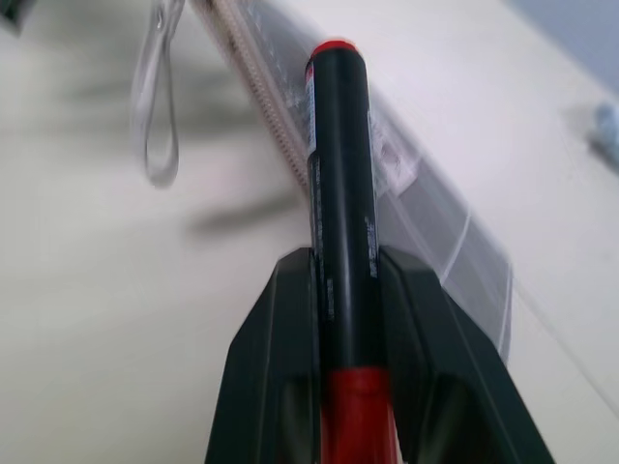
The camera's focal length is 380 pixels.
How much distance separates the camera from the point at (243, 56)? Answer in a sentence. From where the picture was taken, the point at (243, 56) is about 11.4 centimeters away.
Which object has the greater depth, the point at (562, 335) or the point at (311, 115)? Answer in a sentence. Of the point at (562, 335) and the point at (311, 115), the more remote from the camera is the point at (562, 335).
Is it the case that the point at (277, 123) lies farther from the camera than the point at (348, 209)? Yes.
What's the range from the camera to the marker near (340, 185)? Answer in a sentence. The depth of the marker near (340, 185) is 9.5 centimeters.
